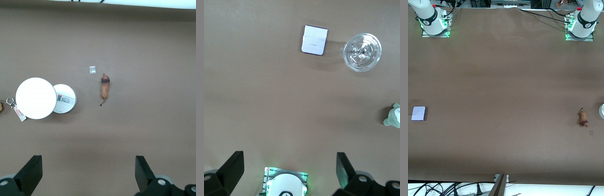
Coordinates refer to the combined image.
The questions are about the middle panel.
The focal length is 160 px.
What margin of depth does the phone located at x=314, y=39 have over the cup located at x=362, y=52? Tell me briefly.
Answer:
11.3 centimetres behind.
distance camera point x=274, y=121
Tell me briefly.
Answer:
The depth is 63.4 centimetres.
How far from the camera would you say point x=290, y=92 is? Tell me briefly.
Answer:
It's about 59.5 centimetres away.
Which is nearer to the camera, would you say: point x=250, y=19 or point x=396, y=156? Tell me briefly.
Answer:
Should be point x=250, y=19.
What's the camera depth reading for point x=253, y=166? Tell me briefly.
Answer:
It's 70.5 centimetres away.
I'd like the distance from the camera to point x=297, y=131. Tell me briefly.
Answer:
Looks like 64.5 centimetres.
Distance of the phone located at x=314, y=39 relative to the cup located at x=362, y=52? Tell me briefly.
Answer:
17.9 centimetres or so.
